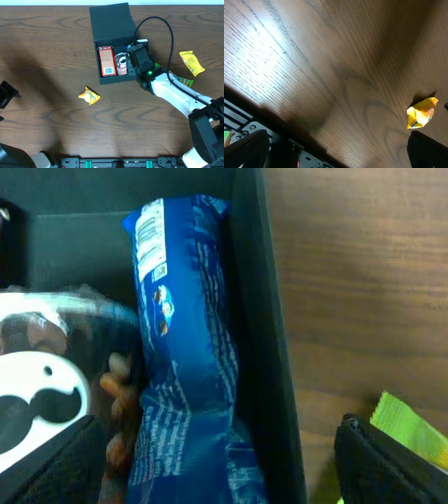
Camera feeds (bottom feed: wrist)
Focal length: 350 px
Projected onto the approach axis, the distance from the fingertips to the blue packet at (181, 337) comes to 3.6 centimetres.
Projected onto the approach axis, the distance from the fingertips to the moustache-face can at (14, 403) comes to 1.2 centimetres.
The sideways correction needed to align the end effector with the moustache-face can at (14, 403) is 6.0 centimetres left.
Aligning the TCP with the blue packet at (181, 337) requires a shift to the left.
